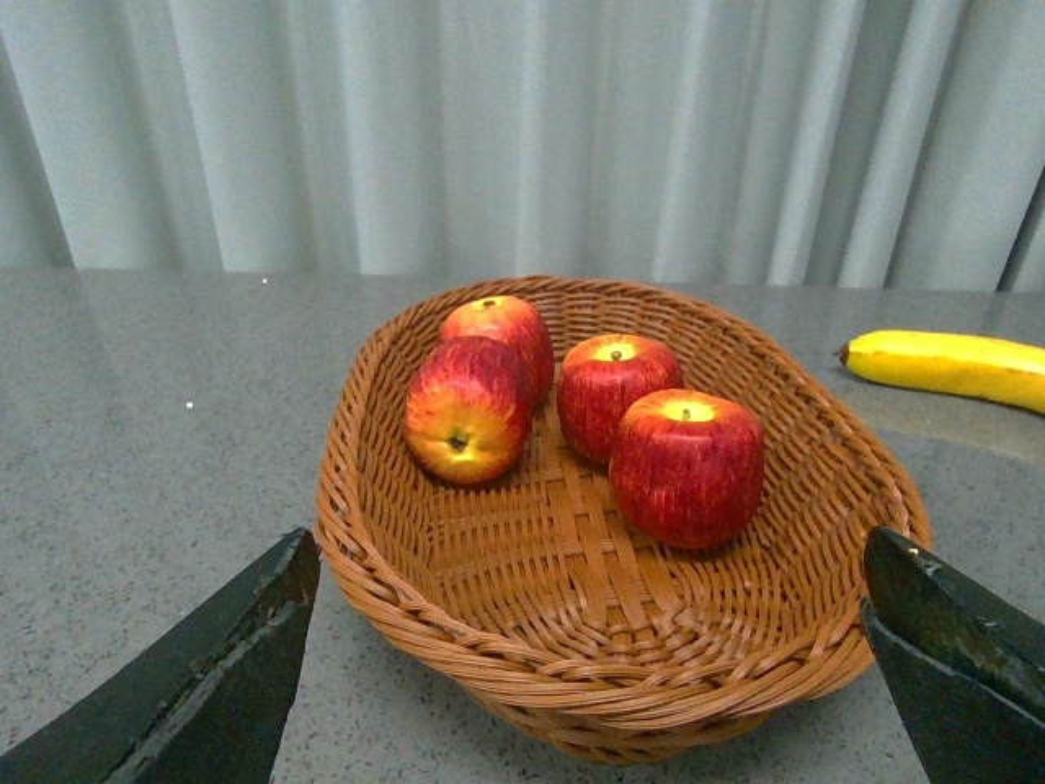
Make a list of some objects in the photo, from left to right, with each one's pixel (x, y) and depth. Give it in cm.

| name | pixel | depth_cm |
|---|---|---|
| red apple | [469, 405] | 31.1 |
| red apple | [513, 320] | 37.5 |
| brown wicker basket | [598, 641] | 25.9 |
| red apple | [601, 376] | 32.9 |
| red apple | [686, 467] | 27.3 |
| white curtain | [828, 142] | 61.2 |
| yellow banana | [977, 366] | 45.0 |

